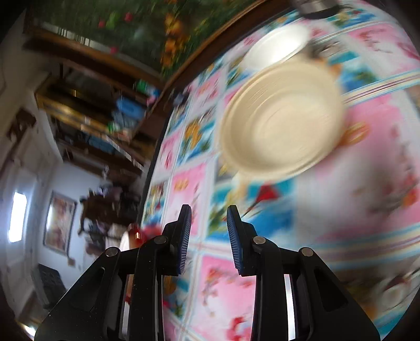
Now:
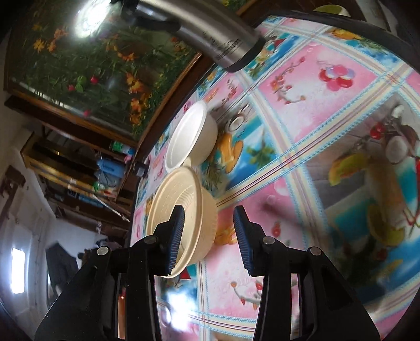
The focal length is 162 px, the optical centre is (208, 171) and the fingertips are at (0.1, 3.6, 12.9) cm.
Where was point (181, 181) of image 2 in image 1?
[276, 81]
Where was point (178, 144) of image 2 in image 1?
[262, 51]
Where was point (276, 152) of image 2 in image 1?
[378, 76]
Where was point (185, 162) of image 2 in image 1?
[285, 61]
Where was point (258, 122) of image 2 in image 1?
[353, 55]
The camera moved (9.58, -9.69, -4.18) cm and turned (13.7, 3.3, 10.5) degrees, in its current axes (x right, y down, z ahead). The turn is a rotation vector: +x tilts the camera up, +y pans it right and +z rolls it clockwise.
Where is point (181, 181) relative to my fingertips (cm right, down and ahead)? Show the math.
Same point in image 1: (276, 81)
Lens distortion: too large to triangulate
Estimated depth: about 21.9 cm
Right of the camera = (x - centre x) * depth / focal length = (181 - 208) * 21.9 / 162 = -3.6 cm
Down from the camera = (y - centre y) * depth / focal length = (181 - 171) * 21.9 / 162 = 1.4 cm
From the fingertips = (right, down, depth) - fingertips = (-3.6, 1.4, 21.9) - (0.1, 3.6, 12.9) = (-3.7, -2.2, 9.0) cm
Would closing now pinch that exact spot? no
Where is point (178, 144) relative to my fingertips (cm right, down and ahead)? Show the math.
Same point in image 1: (262, 51)
Lens distortion: too large to triangulate
Estimated depth: about 30.4 cm
Right of the camera = (x - centre x) * depth / focal length = (178 - 208) * 30.4 / 162 = -5.6 cm
Down from the camera = (y - centre y) * depth / focal length = (144 - 171) * 30.4 / 162 = -5.1 cm
From the fingertips = (right, down, depth) - fingertips = (-5.6, -5.1, 30.4) - (0.1, 3.6, 12.9) = (-5.7, -8.7, 17.5) cm
Would closing now pinch that exact spot? no
